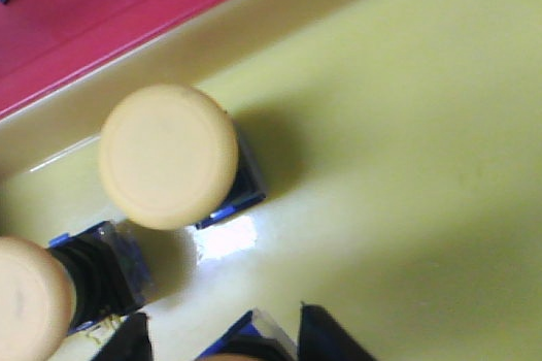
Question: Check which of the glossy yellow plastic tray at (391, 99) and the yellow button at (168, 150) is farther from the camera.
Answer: The glossy yellow plastic tray

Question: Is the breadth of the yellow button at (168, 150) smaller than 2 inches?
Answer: Yes

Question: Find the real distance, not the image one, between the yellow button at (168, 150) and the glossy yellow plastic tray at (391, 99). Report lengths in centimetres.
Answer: 10.6 centimetres

